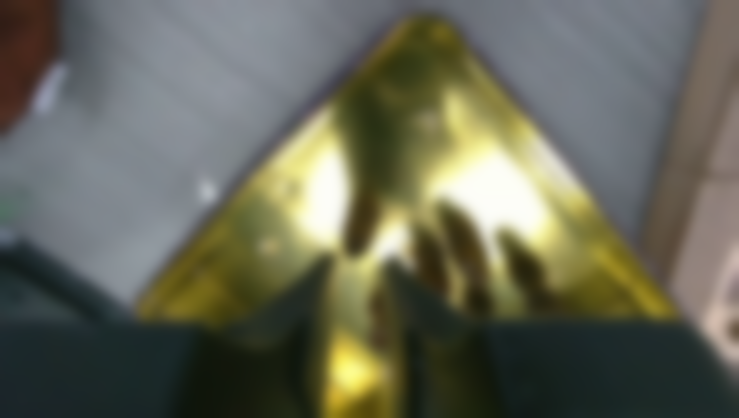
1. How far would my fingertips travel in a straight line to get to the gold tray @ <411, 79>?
0.079 metres
